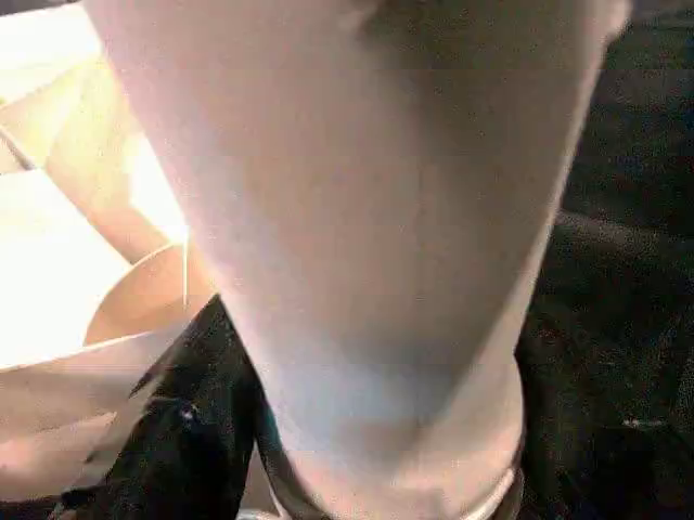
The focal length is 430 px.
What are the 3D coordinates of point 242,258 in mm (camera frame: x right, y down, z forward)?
(-13, -1, 52)

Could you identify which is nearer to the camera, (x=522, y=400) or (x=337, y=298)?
(x=337, y=298)

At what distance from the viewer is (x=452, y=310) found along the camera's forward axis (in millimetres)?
54

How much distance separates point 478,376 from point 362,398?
1.8 cm

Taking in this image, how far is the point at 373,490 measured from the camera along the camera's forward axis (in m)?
0.075

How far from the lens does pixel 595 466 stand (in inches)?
2.40

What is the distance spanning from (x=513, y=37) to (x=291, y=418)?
0.063 m

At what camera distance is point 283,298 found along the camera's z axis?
0.054 m

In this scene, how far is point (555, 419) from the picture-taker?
69 millimetres

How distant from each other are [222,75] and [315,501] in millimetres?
75

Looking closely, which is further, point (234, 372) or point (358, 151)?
point (234, 372)

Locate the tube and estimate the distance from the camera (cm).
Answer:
[369,238], 4.6 cm

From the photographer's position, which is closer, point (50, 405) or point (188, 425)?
point (188, 425)

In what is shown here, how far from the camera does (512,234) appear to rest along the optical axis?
0.163 feet

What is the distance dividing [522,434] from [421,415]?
0.023 metres

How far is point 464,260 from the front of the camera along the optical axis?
0.162ft

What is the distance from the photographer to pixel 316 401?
6.6 centimetres

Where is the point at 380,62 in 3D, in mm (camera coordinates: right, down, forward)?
(3, -17, 36)
